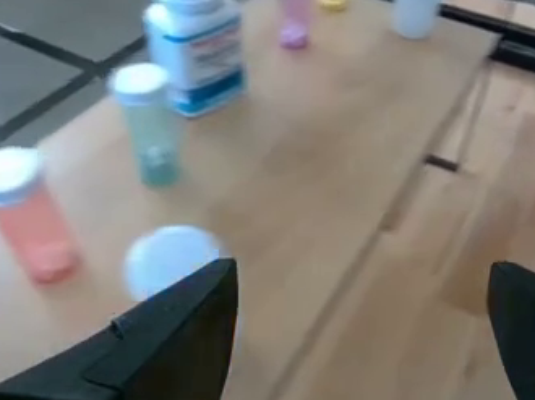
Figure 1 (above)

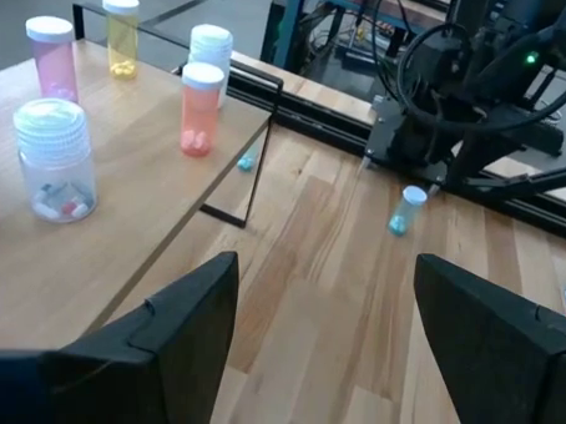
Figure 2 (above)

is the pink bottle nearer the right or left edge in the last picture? left
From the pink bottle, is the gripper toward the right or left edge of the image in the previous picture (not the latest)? right
